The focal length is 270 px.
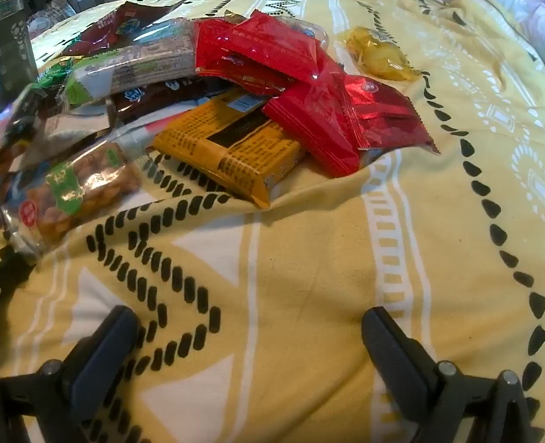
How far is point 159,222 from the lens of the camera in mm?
117

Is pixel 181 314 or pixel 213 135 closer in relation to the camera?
pixel 181 314

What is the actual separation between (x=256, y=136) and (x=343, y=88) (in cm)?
7.0

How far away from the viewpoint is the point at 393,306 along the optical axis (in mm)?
99

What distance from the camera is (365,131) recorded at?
146 millimetres

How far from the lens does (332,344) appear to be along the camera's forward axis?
90 mm

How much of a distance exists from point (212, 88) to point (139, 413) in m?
0.208

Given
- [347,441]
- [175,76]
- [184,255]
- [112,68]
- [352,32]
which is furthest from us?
[352,32]

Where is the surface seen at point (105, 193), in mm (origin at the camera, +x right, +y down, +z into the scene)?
(-89, -16, 124)

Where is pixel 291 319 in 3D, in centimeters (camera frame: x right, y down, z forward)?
(0.7, 3.6, 9.5)

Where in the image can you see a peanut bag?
(83, 190)

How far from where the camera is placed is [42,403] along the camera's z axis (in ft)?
0.123

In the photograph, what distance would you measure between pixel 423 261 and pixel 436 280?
12 millimetres

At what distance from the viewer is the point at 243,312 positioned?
0.096m

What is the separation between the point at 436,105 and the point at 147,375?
291 millimetres

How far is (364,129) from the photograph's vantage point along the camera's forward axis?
0.146 m

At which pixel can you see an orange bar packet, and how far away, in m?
(236, 152), 0.127 m

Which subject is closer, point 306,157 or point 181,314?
point 181,314

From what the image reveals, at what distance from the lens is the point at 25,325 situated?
81 mm

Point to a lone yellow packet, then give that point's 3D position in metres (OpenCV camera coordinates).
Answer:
[380,55], at (0.115, -0.170, 0.222)
